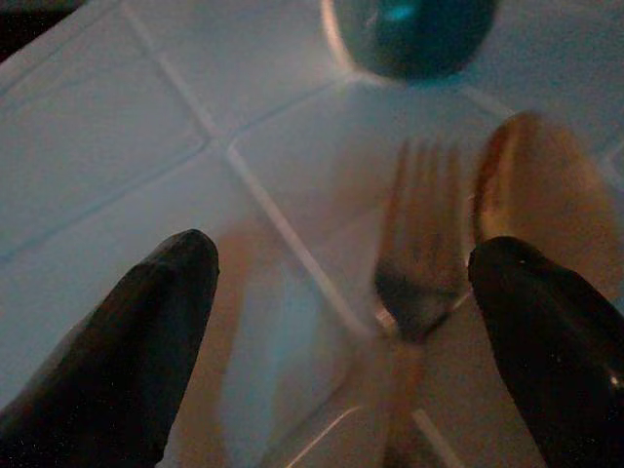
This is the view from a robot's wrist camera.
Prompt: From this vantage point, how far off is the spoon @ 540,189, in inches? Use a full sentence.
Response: From where the picture was taken, the spoon @ 540,189 is about 4.9 in away.

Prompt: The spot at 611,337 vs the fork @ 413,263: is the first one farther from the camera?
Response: nope

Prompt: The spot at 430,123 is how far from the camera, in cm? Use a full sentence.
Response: The depth of the spot at 430,123 is 16.7 cm.

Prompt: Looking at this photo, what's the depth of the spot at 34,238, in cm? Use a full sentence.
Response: In camera coordinates, the spot at 34,238 has a depth of 14.4 cm.

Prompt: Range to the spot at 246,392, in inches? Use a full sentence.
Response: The estimated depth of the spot at 246,392 from the camera is 4.0 in.

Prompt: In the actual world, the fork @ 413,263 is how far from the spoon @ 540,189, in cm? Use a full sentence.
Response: The estimated distance from the spoon @ 540,189 to the fork @ 413,263 is 4.7 cm.

